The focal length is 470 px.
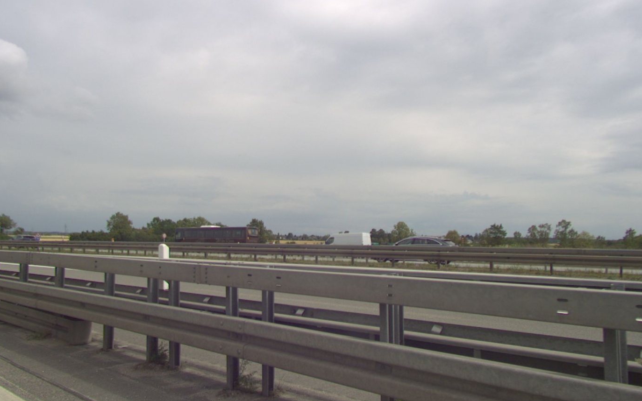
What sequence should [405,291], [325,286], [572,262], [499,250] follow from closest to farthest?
[405,291], [325,286], [572,262], [499,250]

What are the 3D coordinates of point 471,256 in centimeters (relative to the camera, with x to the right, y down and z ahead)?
(571, 208, 1834)

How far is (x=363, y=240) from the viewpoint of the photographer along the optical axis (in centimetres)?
4625

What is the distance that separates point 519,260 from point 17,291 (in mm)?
16022

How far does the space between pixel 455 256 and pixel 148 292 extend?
12.1m

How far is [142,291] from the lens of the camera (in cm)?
1180

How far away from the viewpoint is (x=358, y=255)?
21.0m

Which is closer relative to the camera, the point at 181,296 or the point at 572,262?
the point at 181,296

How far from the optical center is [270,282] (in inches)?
559

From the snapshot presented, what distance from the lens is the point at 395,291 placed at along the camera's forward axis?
39.4 ft

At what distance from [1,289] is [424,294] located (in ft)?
29.5

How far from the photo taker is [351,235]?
4703 centimetres

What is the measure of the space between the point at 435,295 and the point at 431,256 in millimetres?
8020

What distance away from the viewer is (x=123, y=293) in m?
11.3

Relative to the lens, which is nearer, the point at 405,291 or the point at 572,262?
the point at 405,291

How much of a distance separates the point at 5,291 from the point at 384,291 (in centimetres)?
852

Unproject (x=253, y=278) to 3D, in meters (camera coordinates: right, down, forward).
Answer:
(-2.25, 2.54, 15.28)

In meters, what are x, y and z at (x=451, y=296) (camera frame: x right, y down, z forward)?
(3.07, 2.21, 11.26)

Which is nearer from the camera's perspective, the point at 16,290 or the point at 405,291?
the point at 16,290

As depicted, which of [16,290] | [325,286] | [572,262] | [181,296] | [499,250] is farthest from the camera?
[499,250]

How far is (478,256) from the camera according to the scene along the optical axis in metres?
18.2

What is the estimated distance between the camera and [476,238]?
23759 millimetres

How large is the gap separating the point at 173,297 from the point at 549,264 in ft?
42.8
